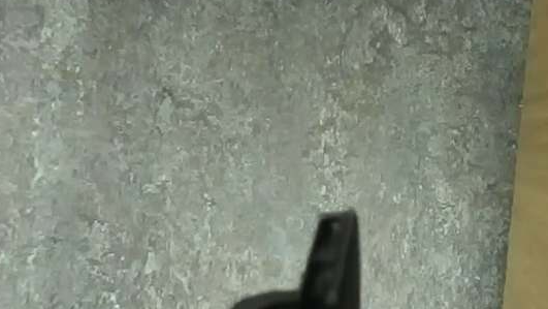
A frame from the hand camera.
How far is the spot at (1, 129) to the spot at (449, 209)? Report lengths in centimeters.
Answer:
53.1
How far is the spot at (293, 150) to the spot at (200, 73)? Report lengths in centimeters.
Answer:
14.0
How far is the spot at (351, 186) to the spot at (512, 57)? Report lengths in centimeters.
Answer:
24.0
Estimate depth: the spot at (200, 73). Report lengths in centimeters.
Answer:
91.0
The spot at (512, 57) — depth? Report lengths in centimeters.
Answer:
84.3
